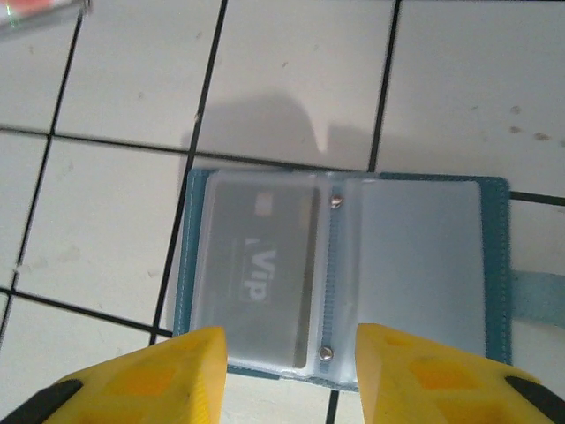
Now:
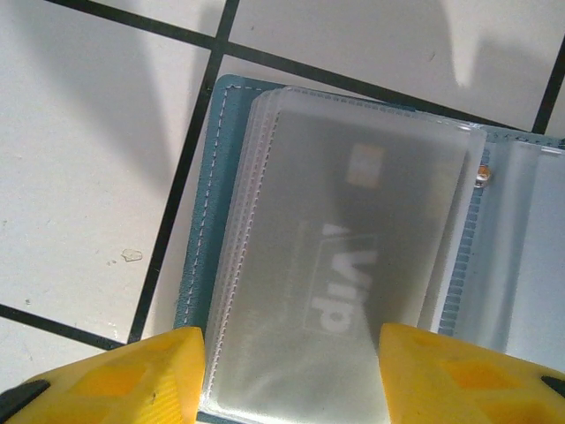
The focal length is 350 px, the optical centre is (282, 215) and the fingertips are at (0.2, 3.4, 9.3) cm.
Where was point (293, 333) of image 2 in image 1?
[235, 303]
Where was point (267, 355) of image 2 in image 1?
[222, 317]
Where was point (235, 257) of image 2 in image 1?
[202, 264]
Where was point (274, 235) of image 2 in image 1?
[220, 248]
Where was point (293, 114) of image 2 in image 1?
[225, 184]
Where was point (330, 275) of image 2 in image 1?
[252, 267]
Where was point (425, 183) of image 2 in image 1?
[298, 209]
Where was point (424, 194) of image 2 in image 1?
[298, 216]
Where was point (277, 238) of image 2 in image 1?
[222, 250]
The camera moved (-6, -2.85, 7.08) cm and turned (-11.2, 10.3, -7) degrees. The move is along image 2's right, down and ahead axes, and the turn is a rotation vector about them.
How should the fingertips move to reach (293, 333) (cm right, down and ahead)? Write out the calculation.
Match in image 1: (235, 303)
Lens distortion: small
Without the rotation = (235, 303) rotated by (11.2, -10.3, 7) degrees = (164, 225)
Shift in x = 164 - 293 = -129 px
Pixels from centre = 164 - 282 = -118 px
Depth = (focal length × move right - pixels from centre × move ahead) / shift = (350 × (-6) - (-118) × 7.08) / (-129) = (-2100 - (-835.44)) / (-129) = -1264.56 / (-129) = 9.8 cm
Right of the camera = (x - centre x) × depth / focal length = (293 - 282) × 9.8 / 350 = 0.3 cm
Down from the camera = (y - centre y) × depth / focal length = (333 - 215) × 9.8 / 350 = 3.3 cm
Offset = (right, down, depth) - fingertips = (0.3, 3.3, 9.8) - (0.2, 3.4, 9.3) = (0.1, -0.1, 0.5) cm
Would the fingertips close on that exact spot? yes
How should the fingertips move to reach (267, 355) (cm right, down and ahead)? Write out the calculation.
Match in image 1: (222, 317)
Lens distortion: small
Without the rotation = (222, 317) rotated by (11.2, -10.3, 7) degrees = (150, 237)
Shift in y = 237 - 355 = -118 px
Pixels from centre = 237 - 215 = 22 px
Depth = (focal length × move down - pixels from centre × move ahead) / shift = (350 × (-2.85) - 22 × 7.08) / (-118) = (-997.5 - 155.76) / (-118) = -1153.26 / (-118) = 9.8 cm
Right of the camera = (x - centre x) × depth / focal length = (267 - 282) × 9.8 / 350 = -0.4 cm
Down from the camera = (y - centre y) × depth / focal length = (355 - 215) × 9.8 / 350 = 3.9 cm
Offset = (right, down, depth) - fingertips = (-0.4, 3.9, 9.8) - (0.2, 3.4, 9.3) = (-0.6, 0.5, 0.5) cm
Would the fingertips close on that exact spot? yes
